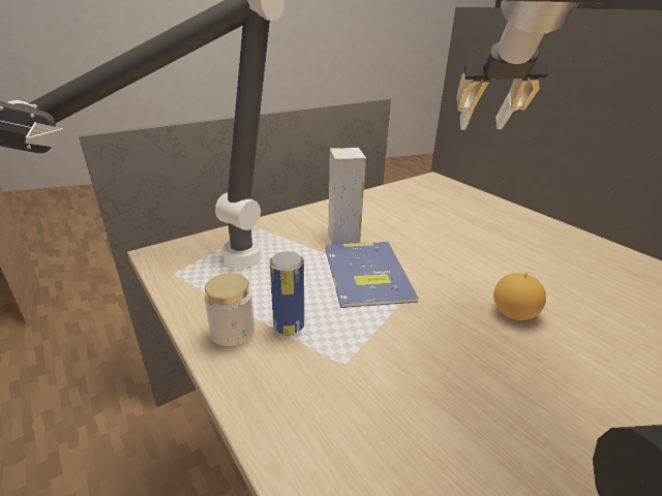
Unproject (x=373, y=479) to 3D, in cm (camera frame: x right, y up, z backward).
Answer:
(4.9, -26.7, -47.2)

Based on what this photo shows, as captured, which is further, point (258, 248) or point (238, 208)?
point (258, 248)

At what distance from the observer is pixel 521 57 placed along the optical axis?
0.490 meters

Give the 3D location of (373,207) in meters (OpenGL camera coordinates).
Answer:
(0.118, 0.112, -1.124)

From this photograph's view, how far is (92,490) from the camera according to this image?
3.952ft

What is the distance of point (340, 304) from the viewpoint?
0.737 metres

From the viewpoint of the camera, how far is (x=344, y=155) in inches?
33.20

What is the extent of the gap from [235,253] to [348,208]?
256 millimetres

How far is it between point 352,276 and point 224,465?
862 millimetres

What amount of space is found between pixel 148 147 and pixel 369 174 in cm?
80.2

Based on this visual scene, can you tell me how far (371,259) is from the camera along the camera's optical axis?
2.847 feet

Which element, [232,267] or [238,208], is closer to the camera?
[238,208]

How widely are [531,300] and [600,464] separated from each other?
367mm

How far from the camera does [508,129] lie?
1.121 metres

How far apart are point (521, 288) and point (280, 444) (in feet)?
1.491

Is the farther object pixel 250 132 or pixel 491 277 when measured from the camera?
pixel 491 277

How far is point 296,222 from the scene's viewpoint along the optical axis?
1032mm

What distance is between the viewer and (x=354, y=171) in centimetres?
84.5

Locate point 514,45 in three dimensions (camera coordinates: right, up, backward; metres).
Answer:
(0.214, 0.236, -0.478)

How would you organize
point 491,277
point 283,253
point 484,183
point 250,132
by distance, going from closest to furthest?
point 283,253
point 250,132
point 491,277
point 484,183

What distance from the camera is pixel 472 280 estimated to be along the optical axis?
827 mm

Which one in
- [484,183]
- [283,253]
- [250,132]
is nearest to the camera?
[283,253]

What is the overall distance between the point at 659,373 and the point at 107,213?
47.76 inches
